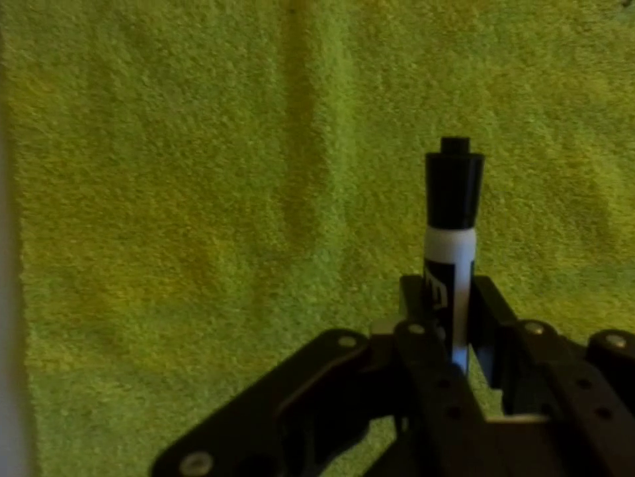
| nearer the camera, the towel at (165, 219) or pixel (284, 375) | Pixel (284, 375). |
| the marker at (453, 193) distance to camera | 14 centimeters. |
| distance from camera to pixel (38, 220) | 24 centimeters. |
| farther of pixel (44, 407) and pixel (515, 456) | Pixel (44, 407). |
| depth at pixel (20, 292) | 25 centimeters. |
| depth reading for pixel (509, 212) | 22 centimeters. |
| camera-to-pixel (133, 222) distance | 24 centimeters. |
